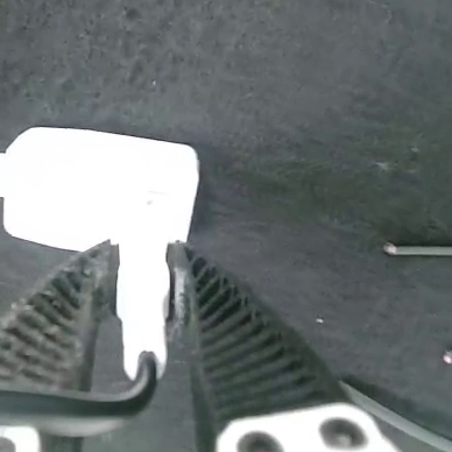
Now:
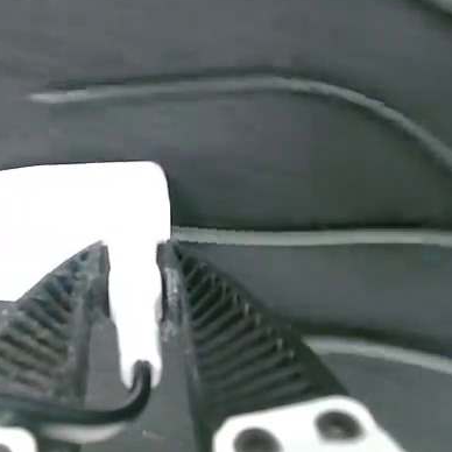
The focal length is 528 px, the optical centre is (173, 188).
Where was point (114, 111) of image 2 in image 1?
[440, 261]
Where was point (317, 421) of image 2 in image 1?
on the gripper
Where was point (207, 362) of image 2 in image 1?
on the gripper
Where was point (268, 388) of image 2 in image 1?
on the gripper
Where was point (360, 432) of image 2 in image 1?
on the gripper
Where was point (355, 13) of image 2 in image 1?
out of view
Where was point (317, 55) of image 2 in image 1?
out of view
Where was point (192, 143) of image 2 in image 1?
out of view
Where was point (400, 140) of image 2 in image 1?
out of view
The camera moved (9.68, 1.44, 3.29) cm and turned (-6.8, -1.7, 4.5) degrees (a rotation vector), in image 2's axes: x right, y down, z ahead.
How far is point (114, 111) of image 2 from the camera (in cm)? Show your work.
Match in image 1: (440, 261)
Lens distortion: small
Without the rotation = (440, 261) rotated by (6.8, 1.7, -4.5) degrees = (461, 177)
Shift in x = 461 − 114 = 347 px
Pixels from centre = 461 − 173 = 288 px
Depth = (focal length × move right − pixels from centre × move ahead) ÷ shift = (528 × 9.68 − 288 × 3.29) ÷ 347 = (5111.04 − 947.52) ÷ 347 = 4163.52 ÷ 347 = 12.0 cm
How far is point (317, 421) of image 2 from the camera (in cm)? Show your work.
Match in image 1: it moves with the camera, so can't triangulate
Depth by eye ≈ 7.9 cm
